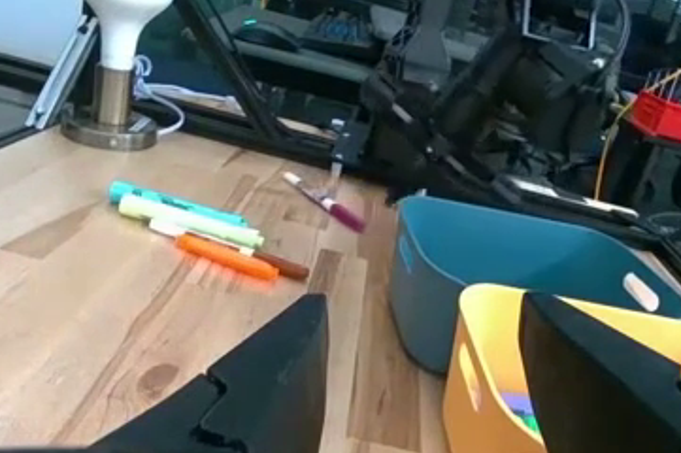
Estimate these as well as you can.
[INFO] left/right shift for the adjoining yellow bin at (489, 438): Right by 47 mm
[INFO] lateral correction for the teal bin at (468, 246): Right
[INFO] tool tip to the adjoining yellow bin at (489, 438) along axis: 133 mm
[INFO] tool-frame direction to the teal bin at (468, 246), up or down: Down
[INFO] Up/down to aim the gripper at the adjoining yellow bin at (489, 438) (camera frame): Down
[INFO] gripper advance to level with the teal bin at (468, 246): 373 mm
